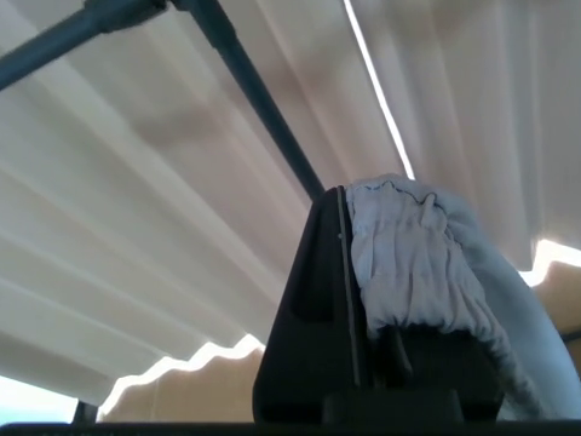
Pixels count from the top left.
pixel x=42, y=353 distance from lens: 126 cm.
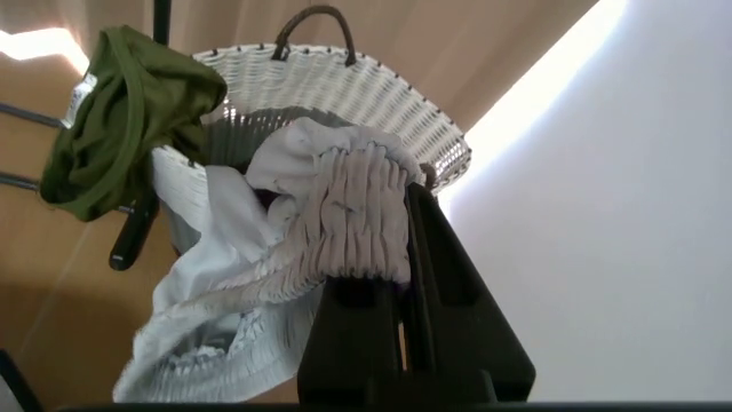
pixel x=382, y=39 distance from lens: 83 cm.
